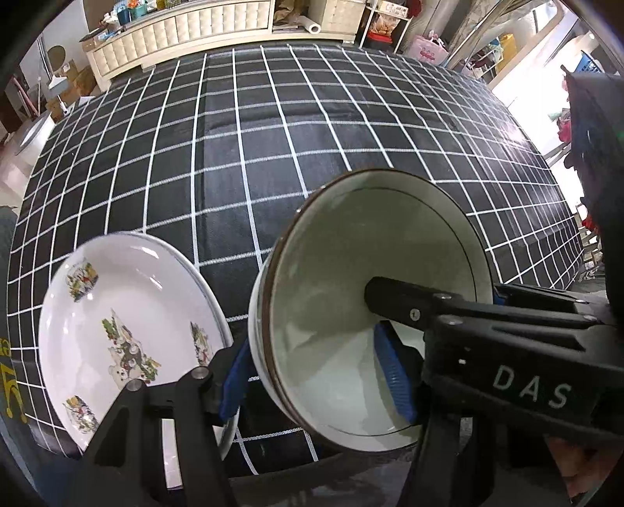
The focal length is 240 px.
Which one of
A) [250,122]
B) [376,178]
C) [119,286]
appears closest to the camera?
[376,178]

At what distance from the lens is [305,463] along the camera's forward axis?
0.135 metres

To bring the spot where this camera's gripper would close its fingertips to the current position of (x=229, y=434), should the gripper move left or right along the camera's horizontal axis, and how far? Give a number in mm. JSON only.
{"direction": "left", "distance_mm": 46}

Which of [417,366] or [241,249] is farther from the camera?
[241,249]

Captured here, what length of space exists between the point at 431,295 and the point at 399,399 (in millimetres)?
39

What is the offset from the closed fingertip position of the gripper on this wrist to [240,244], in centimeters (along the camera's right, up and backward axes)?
(-5.7, 4.8, -4.9)

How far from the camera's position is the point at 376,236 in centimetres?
10.4

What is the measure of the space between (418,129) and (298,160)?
0.181m

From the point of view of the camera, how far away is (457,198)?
236 millimetres

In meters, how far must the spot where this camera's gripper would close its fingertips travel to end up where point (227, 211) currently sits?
0.118

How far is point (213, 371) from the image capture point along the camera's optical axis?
2.95 inches

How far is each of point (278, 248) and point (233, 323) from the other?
0.374 feet

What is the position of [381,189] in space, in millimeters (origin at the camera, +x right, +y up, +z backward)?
(27, 29, -90)

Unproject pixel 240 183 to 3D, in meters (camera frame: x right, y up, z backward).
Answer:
(-0.066, 0.068, -0.196)

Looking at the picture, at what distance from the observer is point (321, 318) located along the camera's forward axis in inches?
4.01

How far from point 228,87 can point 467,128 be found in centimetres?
37.8

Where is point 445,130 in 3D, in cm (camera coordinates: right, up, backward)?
(19.4, 19.6, -27.9)

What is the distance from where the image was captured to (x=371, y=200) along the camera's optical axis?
0.308 ft

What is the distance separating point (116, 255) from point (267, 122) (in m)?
0.197

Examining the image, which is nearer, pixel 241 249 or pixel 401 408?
pixel 401 408

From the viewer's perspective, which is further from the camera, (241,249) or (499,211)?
(499,211)

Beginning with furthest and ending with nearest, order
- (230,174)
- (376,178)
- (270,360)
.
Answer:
(230,174), (376,178), (270,360)

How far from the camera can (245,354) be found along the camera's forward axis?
9.0cm

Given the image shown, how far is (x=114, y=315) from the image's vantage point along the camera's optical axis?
4.90 inches

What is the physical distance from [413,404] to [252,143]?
0.240 m

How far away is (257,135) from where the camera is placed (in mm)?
216

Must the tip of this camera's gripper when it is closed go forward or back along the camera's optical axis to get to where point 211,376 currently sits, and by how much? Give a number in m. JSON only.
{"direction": "back", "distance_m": 0.059}
